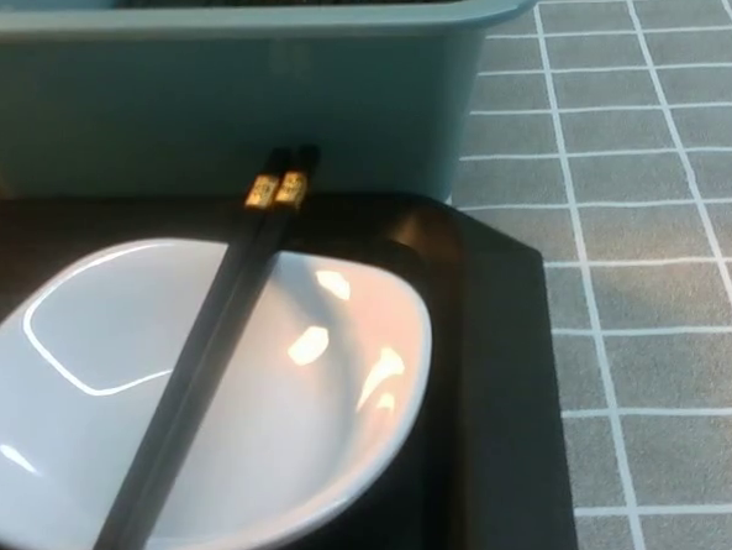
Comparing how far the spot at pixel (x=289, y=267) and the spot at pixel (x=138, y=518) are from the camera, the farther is the spot at pixel (x=289, y=267).
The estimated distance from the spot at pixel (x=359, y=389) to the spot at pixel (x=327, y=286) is 3.7 centimeters.
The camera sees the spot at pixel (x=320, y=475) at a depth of 30.0 centimeters.
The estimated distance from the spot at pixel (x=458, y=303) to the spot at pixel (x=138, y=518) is 11.7 centimeters.
